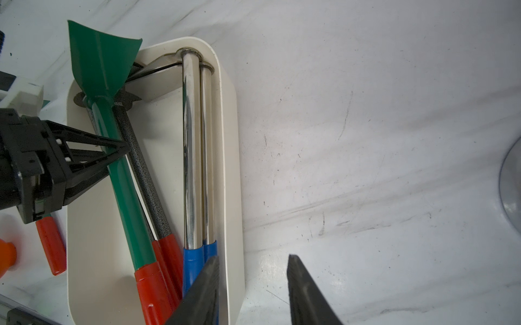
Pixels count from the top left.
Prompt: how far left or right do the fingers have to go to be in line with the green small hoe at <121, 185>
Answer in cm. A rough figure will do. Tell me briefly.
Response: 16 centimetres to the left or so.

Prompt: How far must I push the gripper forward so the fingertips line up with the green small hoe at <121, 185>? Answer in cm. A rough figure will do. Tell me briefly.
Response: Approximately 12 centimetres.

